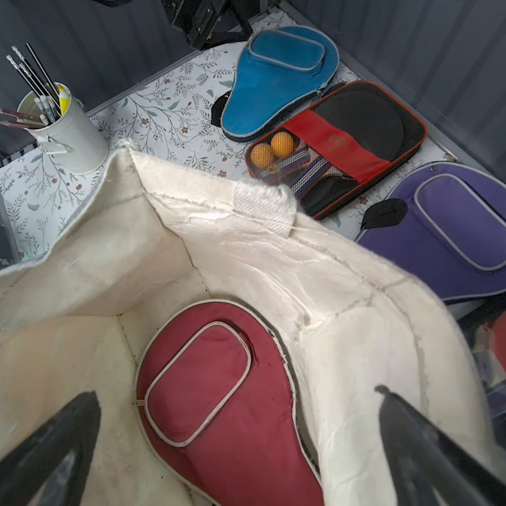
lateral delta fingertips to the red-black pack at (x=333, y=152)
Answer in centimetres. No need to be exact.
For the red-black pack at (x=333, y=152): 15 centimetres right.
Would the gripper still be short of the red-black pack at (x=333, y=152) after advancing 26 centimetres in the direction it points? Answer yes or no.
yes
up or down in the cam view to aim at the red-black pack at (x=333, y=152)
It's up.
